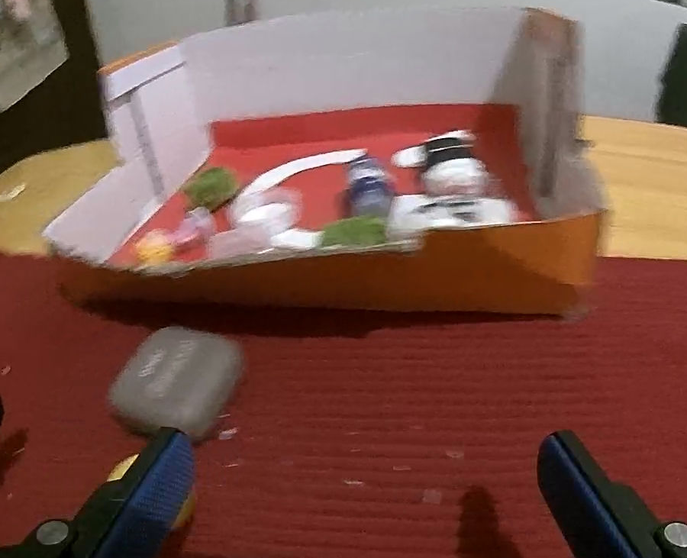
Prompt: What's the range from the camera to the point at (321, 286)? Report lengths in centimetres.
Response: 17.6 cm

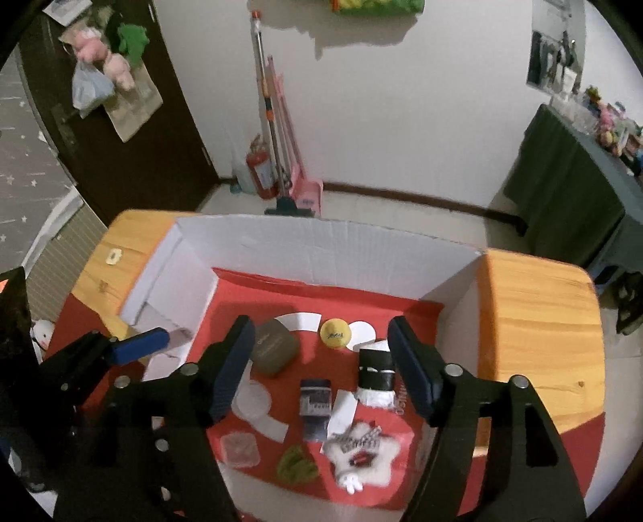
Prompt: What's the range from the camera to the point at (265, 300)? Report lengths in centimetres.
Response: 26.2 cm

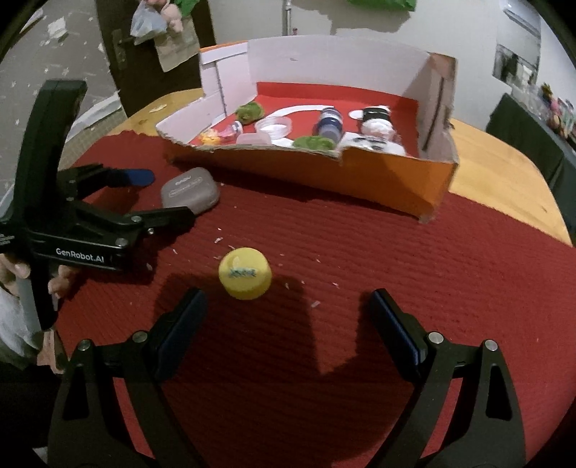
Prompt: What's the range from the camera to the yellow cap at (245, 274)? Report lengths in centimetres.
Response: 11.9 cm

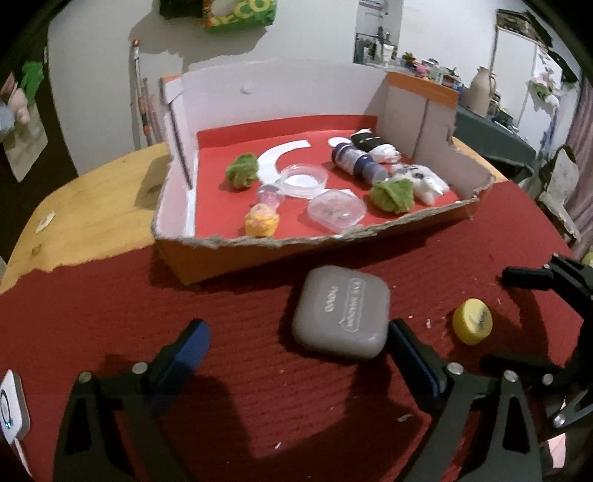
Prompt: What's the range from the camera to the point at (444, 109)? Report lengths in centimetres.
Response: 16.6 cm

